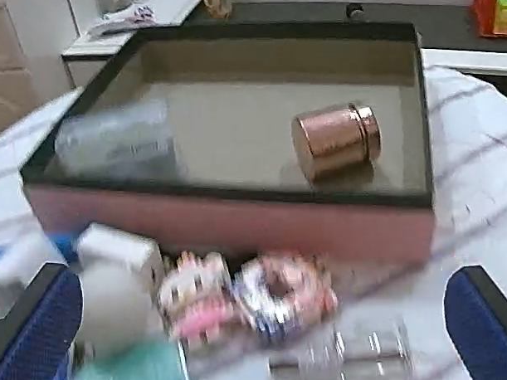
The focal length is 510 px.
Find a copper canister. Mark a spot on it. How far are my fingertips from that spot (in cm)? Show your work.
Where the fingertips would meet: pixel (264, 276), depth ~ 12.9 cm
Copper canister: pixel (336, 138), depth ~ 35.8 cm
Forward = object depth - fingertip depth = 35.8 - 12.9 = 22.9 cm
Right of the fingertips ~ 5.2 cm
Down from the fingertips ~ -3.5 cm
Distance = sqrt(forward**2 + right**2 + down**2) = sqrt(22.9**2 + 5.2**2 + (-3.5)**2) = 23.7 cm
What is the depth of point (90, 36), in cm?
135.3
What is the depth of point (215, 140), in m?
0.43
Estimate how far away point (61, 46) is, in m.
1.32
